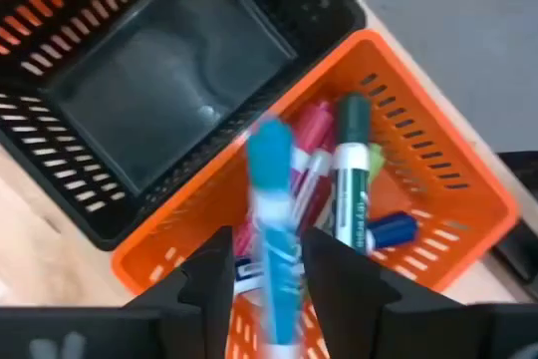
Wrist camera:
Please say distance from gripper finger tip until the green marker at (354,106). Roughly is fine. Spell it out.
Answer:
Nine centimetres
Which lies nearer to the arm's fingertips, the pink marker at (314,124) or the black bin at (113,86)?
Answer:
The pink marker
